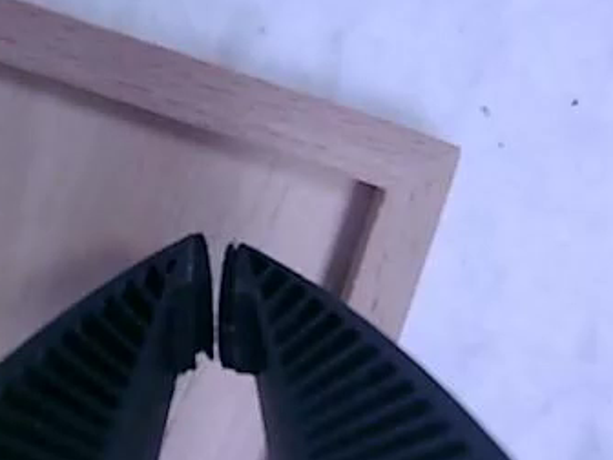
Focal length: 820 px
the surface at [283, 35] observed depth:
13.4 centimeters
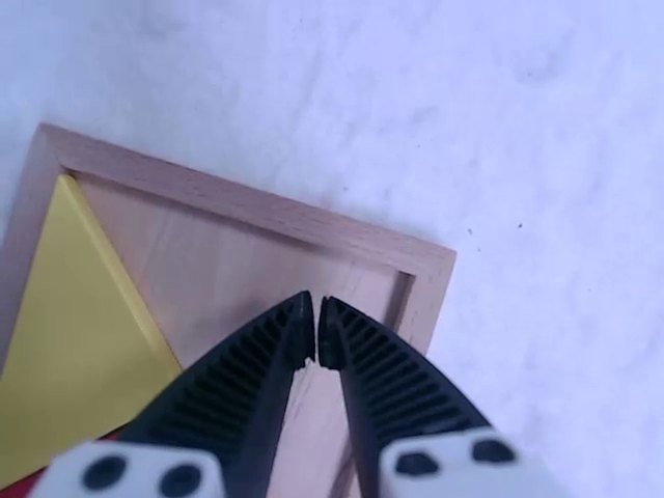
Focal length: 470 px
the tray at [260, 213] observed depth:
13.7 centimeters
